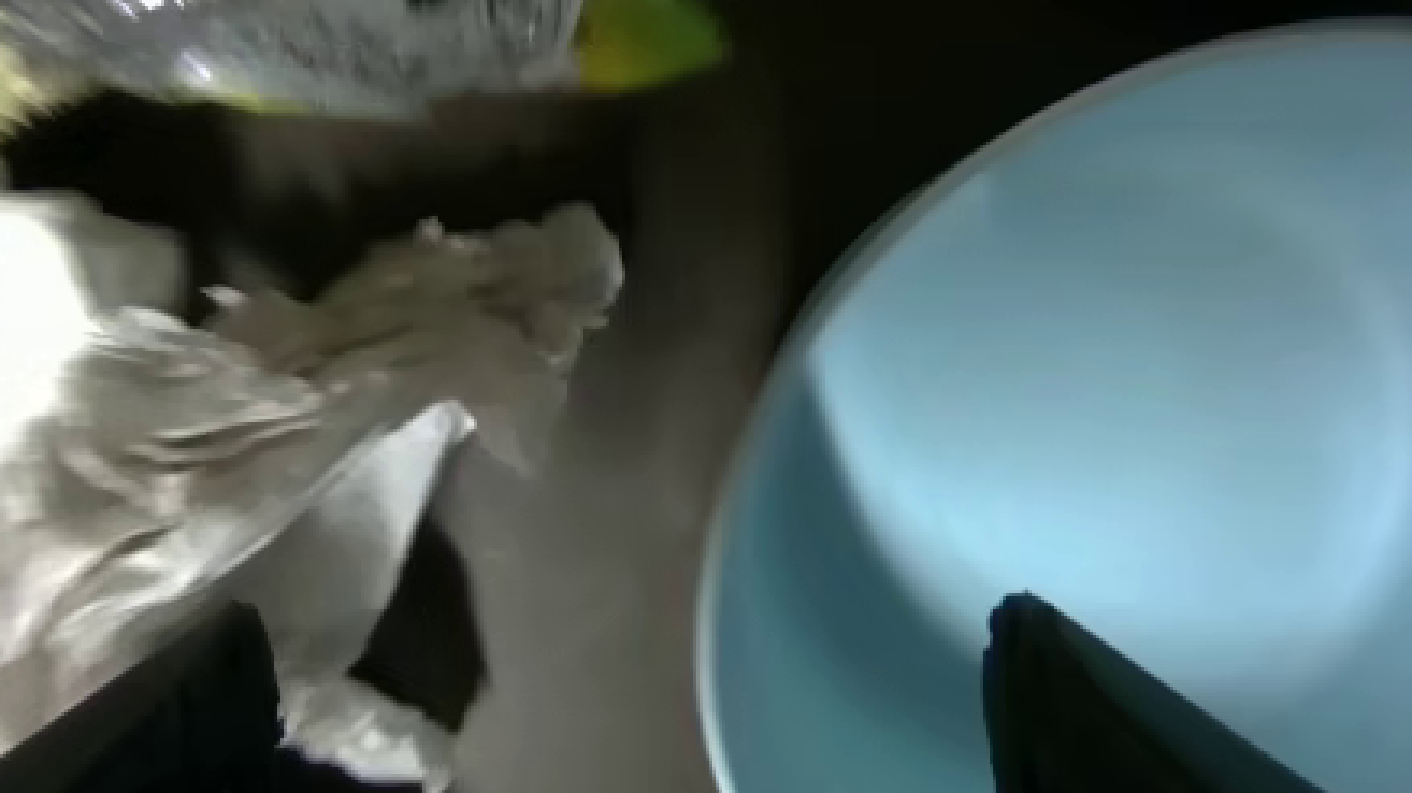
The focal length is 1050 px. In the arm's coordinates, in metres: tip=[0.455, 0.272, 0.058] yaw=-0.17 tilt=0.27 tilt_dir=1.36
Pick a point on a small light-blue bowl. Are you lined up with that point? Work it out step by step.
Small light-blue bowl: pixel (1210, 381)
Going straight down, the gripper lands at: (606, 477)
Gap right in the picture ≈ 0.087 m
Gap up in the picture ≈ 0.016 m
Picture right, in the arm's axes = (cos(yaw), sin(yaw)) = (cos(-0.17), sin(-0.17)) = (0.986, -0.169)
Picture up, in the arm's axes = (-sin(yaw), cos(yaw)) = (0.169, 0.986)
Move = gap right × picture right + gap up × picture up = 0.087 × (0.986, -0.169) + 0.016 × (0.169, 0.986) = (0.088, 0.001) m
Target = tip + move = (0.455, 0.272) + (0.088, 0.001) = (0.543, 0.273) m
Length of the move = √(0.088² + 0.001²) = 0.088 m
Lined up (within 0.02 m)? 0.088 ≥ 0.02, so no
